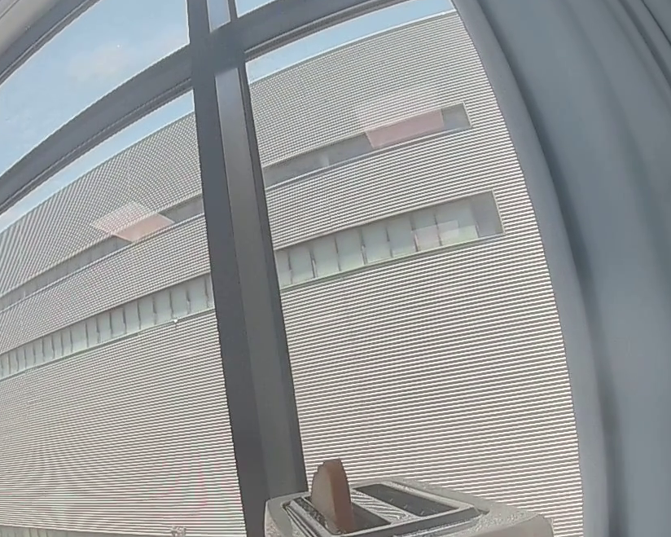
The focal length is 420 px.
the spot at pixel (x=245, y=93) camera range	107.3 cm
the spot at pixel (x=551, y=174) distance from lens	60.4 cm
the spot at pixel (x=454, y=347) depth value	70.5 cm
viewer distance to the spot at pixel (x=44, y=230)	124.7 cm
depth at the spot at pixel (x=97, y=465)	91.8 cm
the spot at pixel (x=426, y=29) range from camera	91.2 cm
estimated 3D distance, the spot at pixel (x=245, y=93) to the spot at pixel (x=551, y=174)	76.9 cm
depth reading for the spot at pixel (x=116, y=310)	100.3 cm
